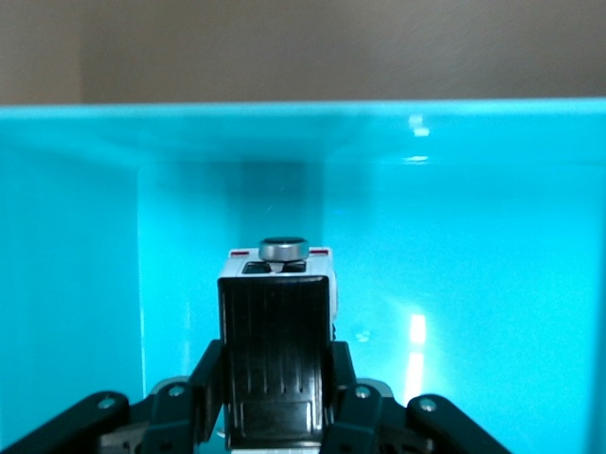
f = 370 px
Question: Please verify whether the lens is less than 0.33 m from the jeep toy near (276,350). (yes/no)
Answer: yes

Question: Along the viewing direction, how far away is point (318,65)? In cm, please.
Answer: 22.5 cm

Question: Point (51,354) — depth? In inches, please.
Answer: 7.0 in

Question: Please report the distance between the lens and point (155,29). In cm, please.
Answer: 23.5 cm

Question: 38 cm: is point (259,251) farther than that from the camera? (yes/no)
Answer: no

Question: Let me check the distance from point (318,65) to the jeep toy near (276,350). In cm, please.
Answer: 17.1 cm

